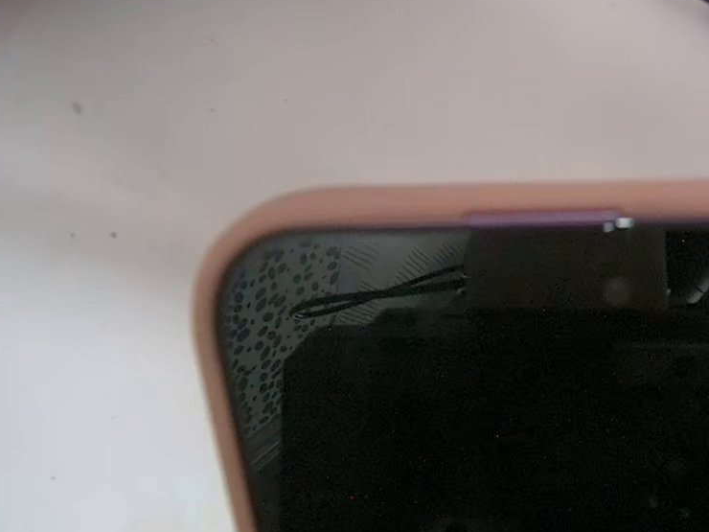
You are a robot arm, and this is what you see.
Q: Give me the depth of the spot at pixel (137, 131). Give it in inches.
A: About 6.3 in
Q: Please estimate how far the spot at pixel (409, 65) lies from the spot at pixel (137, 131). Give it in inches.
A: About 2.4 in
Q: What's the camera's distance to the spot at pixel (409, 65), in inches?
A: About 6.6 in
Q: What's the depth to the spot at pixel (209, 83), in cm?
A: About 16.2 cm
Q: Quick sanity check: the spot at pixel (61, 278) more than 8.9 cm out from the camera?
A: Yep
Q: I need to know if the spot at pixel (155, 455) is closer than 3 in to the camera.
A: Nope
